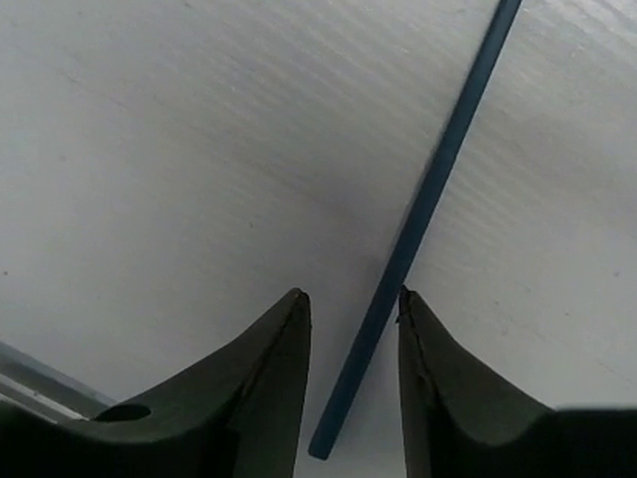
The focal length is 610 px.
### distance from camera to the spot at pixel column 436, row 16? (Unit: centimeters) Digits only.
14.6

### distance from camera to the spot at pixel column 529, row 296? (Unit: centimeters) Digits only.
16.6

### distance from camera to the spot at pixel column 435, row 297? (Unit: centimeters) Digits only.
17.0

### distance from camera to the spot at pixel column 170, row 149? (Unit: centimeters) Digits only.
16.8

